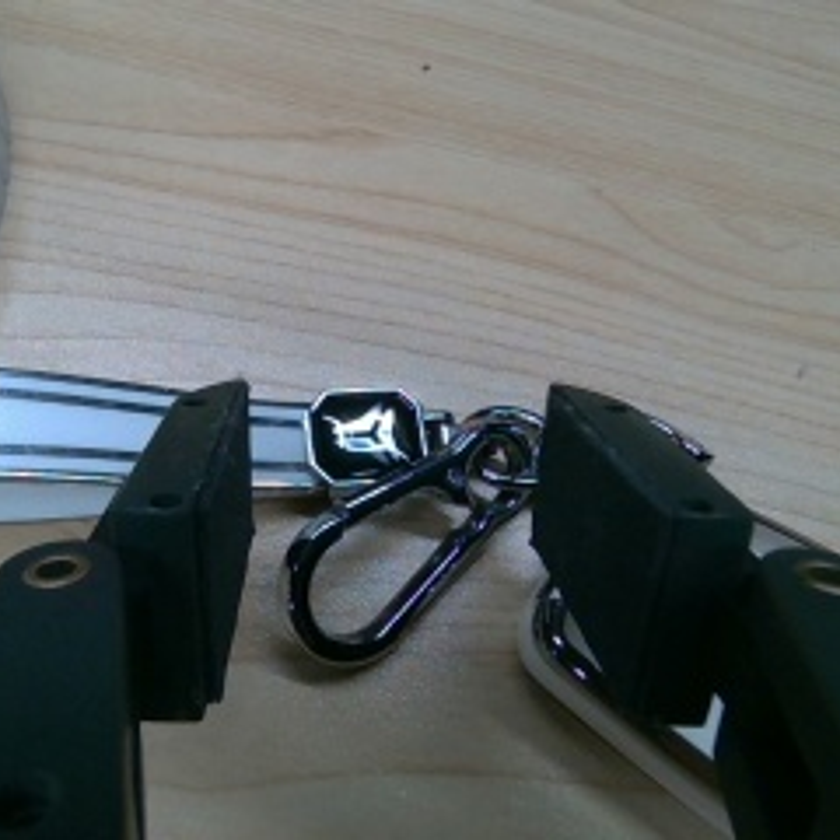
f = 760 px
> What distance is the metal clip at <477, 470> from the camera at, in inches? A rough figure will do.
5 inches
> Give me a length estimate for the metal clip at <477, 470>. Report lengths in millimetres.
47 millimetres
